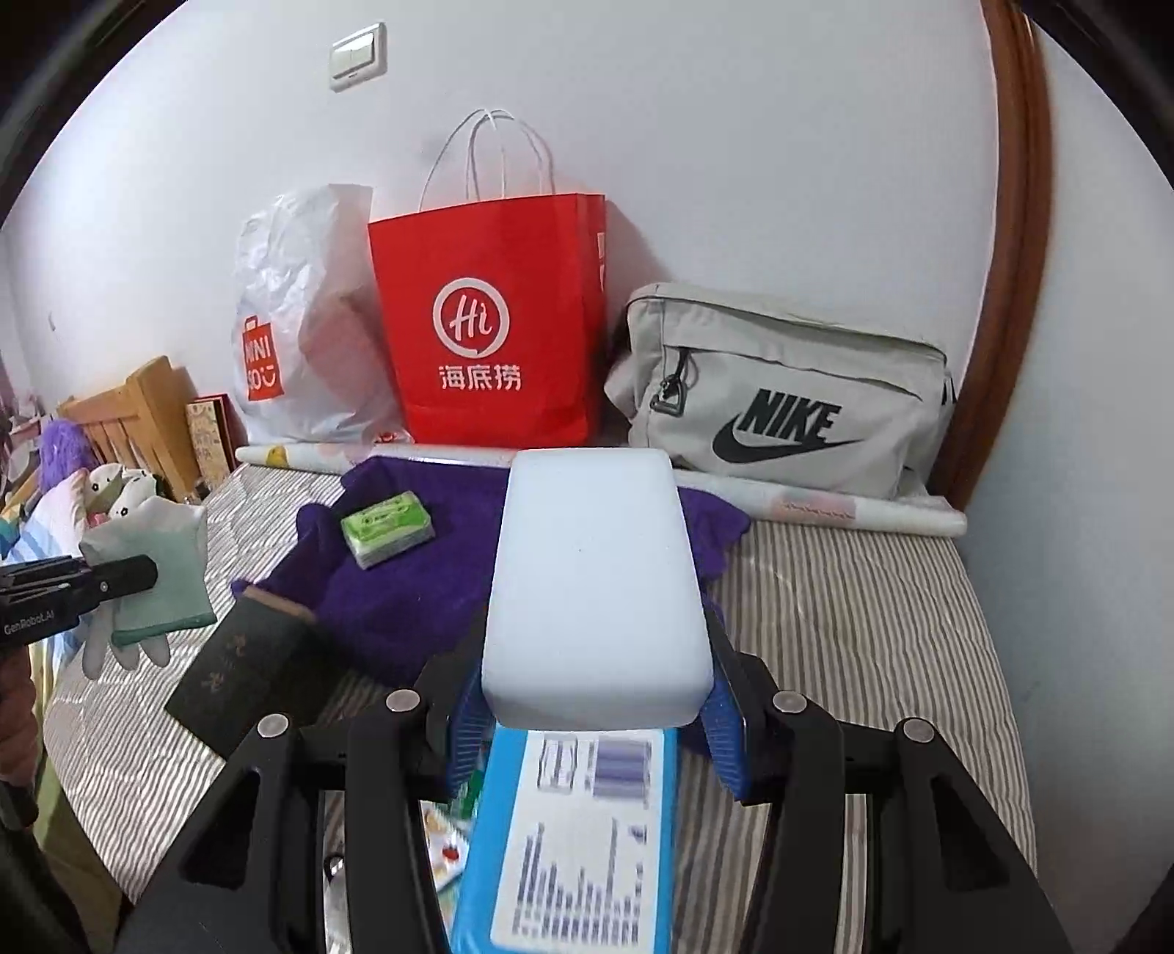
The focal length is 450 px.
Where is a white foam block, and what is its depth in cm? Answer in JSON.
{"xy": [596, 637], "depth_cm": 9.3}
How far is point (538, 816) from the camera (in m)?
0.157
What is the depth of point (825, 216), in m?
0.374
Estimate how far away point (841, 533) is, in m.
0.387
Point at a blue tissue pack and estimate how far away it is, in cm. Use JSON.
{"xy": [569, 869], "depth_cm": 13.8}
